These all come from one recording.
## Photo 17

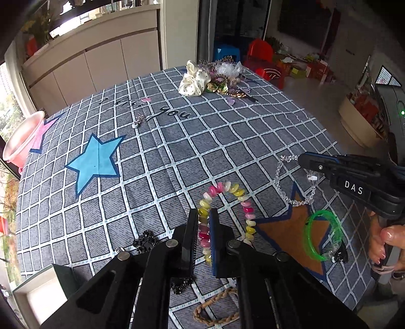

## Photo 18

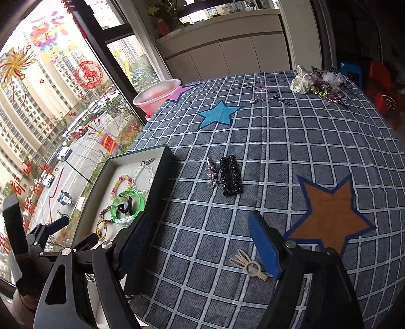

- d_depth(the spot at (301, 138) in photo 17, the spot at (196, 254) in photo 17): 118 mm
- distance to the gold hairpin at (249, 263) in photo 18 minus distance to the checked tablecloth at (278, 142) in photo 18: -94 mm
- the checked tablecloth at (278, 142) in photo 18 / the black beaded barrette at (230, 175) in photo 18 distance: 113 mm
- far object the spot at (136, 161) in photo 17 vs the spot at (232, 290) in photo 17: the spot at (136, 161) in photo 17
